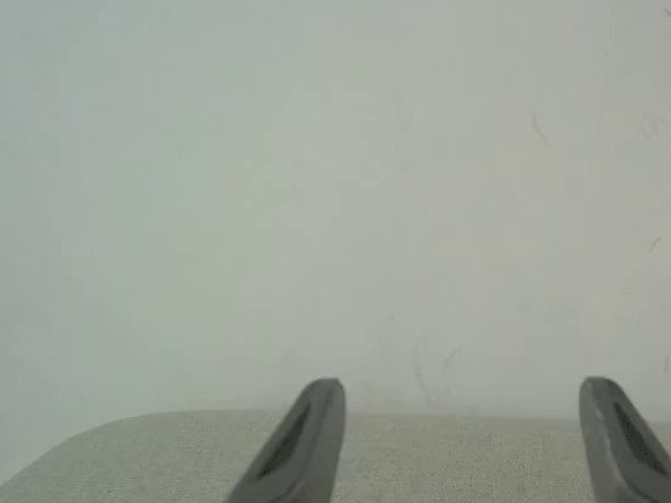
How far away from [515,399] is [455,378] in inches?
2.72

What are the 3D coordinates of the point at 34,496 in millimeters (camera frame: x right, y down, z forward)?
(-203, 169, 450)

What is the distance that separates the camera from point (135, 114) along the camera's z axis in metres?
0.617

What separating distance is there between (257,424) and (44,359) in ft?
1.118

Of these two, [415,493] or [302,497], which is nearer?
[302,497]

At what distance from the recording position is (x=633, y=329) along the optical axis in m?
0.555

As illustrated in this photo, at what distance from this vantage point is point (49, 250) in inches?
27.15

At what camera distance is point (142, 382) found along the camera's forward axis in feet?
2.384

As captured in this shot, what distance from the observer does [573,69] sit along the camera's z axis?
49.7cm

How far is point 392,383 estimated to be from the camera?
0.652 m

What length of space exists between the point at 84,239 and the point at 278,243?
0.197m

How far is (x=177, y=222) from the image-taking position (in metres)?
0.646

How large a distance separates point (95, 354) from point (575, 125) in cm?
56.3

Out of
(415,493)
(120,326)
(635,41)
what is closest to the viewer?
(415,493)

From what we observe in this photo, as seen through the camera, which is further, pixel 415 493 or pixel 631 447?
pixel 415 493

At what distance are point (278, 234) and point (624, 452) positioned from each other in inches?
22.11

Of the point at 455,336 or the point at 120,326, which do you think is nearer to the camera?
the point at 455,336

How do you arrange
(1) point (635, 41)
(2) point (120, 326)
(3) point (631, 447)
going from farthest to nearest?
(2) point (120, 326) → (1) point (635, 41) → (3) point (631, 447)

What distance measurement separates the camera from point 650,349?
55.7cm

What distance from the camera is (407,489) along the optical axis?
1.236 ft

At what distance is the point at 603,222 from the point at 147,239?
449 mm

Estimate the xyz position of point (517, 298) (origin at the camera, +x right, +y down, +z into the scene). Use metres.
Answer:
(0.179, 0.046, 0.579)

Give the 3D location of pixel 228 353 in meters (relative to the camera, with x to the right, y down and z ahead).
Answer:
(-0.113, 0.112, 0.689)
